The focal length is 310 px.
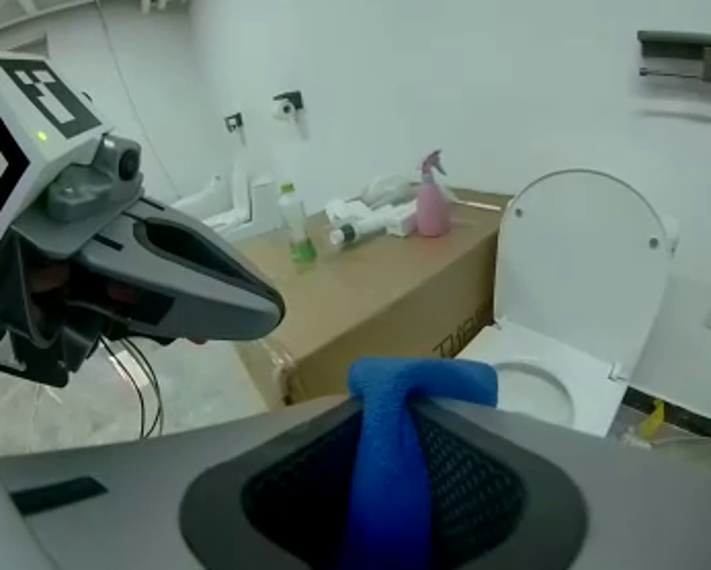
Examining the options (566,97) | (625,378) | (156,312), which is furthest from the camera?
(566,97)

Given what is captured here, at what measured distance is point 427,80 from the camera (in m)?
0.873

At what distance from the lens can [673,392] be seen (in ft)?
2.122

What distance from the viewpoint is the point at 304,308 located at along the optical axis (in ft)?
1.924

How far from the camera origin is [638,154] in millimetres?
502

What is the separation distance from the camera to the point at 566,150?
25.35 inches

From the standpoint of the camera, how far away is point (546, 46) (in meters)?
0.542

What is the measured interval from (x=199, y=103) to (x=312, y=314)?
3433 mm

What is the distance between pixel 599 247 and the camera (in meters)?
0.472

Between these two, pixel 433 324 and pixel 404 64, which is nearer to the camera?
pixel 433 324

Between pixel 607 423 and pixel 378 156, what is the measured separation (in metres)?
1.204

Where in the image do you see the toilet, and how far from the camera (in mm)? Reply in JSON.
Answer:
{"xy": [560, 386], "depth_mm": 601}

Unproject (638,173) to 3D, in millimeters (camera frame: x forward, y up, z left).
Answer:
(521, 252, -668)

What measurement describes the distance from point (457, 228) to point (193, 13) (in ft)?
12.041

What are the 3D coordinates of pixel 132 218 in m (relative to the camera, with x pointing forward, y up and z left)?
(0.152, 0.033, 0.124)

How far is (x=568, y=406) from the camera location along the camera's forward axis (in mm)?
587

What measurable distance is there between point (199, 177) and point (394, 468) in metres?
3.727

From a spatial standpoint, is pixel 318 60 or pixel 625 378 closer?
pixel 625 378
